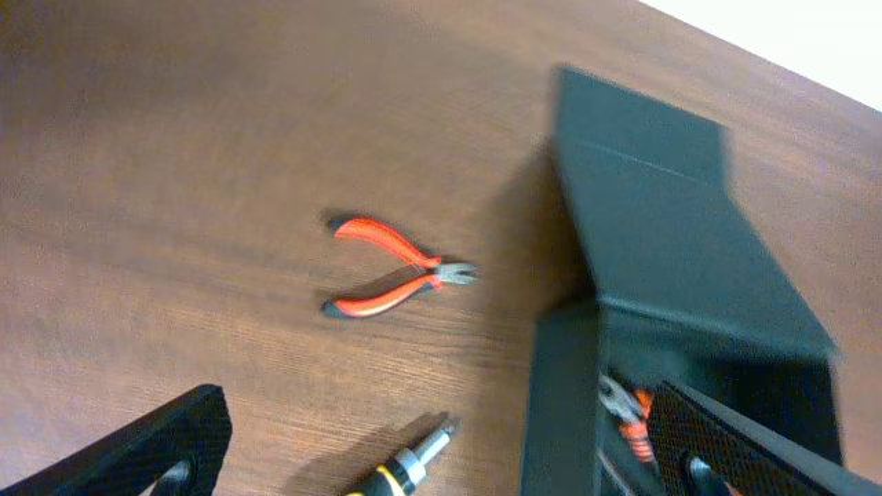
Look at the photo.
Report the horizontal and vertical correction that brings the gripper in line with the screwdriver.
Answer: 3.2 cm to the left, 16.7 cm down.
How far is the red-handled pliers from the end of the gripper fingers?
Answer: 22.8 cm.
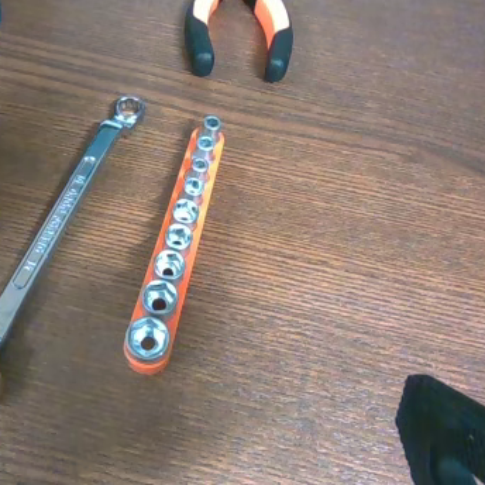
Report the horizontal and vertical correction that brings the gripper in line with the pliers.
Answer: 5.5 cm to the right, 6.6 cm up.
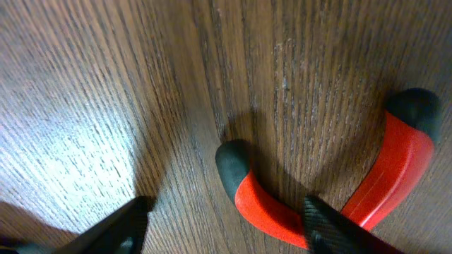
Report the horizontal and vertical correction that brings the gripper in line with the red-handled pliers.
Answer: 5.6 cm to the right, 4.8 cm up.
